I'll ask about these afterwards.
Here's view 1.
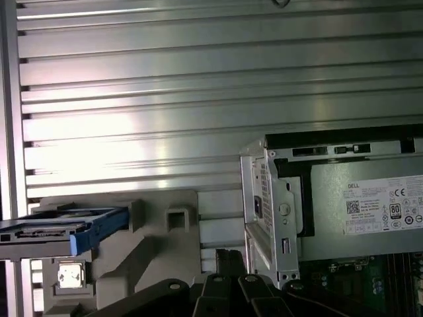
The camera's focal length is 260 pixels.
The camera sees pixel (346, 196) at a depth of 8 inches.
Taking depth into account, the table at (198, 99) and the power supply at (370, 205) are 10 inches apart.
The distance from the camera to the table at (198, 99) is 14 inches.
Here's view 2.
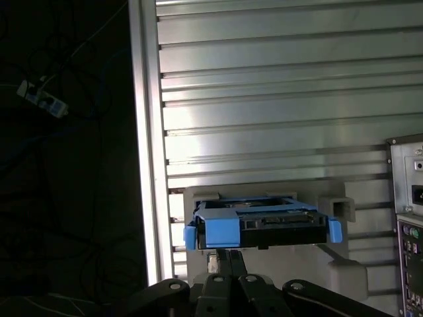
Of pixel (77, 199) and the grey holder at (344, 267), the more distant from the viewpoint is pixel (77, 199).
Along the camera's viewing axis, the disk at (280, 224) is 8 inches out.
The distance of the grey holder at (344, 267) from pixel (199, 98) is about 10 inches.
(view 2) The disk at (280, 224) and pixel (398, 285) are 11 inches apart.
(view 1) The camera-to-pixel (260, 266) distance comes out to 10 inches.
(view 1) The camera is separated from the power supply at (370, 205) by 8 inches.
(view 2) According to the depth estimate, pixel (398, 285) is 14 inches from the camera.
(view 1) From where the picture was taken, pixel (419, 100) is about 14 inches away.
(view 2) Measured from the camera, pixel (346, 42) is 14 inches away.
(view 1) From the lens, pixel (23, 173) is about 14 inches away.
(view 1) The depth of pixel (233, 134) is 14 inches.
